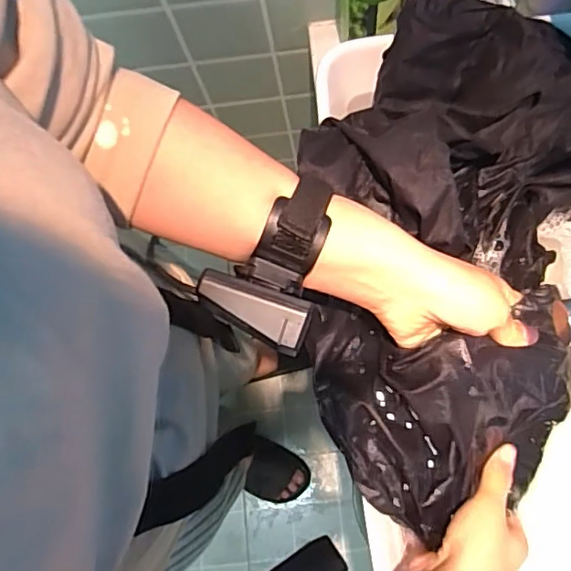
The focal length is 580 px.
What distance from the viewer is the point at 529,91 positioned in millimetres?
423

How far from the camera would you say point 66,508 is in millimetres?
231

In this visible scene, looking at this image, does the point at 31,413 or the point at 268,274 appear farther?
the point at 268,274

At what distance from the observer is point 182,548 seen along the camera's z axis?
0.527 metres

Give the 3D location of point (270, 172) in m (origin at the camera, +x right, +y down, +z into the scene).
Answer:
(-0.008, -0.066, 0.334)

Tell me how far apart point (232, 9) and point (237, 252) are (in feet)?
1.301

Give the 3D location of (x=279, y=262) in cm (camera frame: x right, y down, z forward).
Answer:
(-0.3, -1.4, 34.5)

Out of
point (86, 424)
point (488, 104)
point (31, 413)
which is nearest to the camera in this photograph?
point (31, 413)

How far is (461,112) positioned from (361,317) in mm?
178

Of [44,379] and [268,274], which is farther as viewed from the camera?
[268,274]

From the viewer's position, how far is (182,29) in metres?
0.649

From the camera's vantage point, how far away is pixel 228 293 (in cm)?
34.6

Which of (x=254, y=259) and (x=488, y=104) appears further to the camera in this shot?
(x=488, y=104)

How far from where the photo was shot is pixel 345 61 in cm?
49.5

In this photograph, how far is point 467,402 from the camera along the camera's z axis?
14.99 inches

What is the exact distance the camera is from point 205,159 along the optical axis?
318mm

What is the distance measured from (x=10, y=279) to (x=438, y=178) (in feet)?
0.937

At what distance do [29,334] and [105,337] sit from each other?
0.127ft

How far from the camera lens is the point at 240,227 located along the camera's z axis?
0.331 metres

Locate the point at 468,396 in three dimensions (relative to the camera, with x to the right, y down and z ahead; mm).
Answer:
(123, 75, 380)

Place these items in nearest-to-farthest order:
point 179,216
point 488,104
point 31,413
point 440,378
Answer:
point 31,413 < point 179,216 < point 440,378 < point 488,104

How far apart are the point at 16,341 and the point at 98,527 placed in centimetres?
10.5

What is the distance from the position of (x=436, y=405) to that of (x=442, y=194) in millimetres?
144
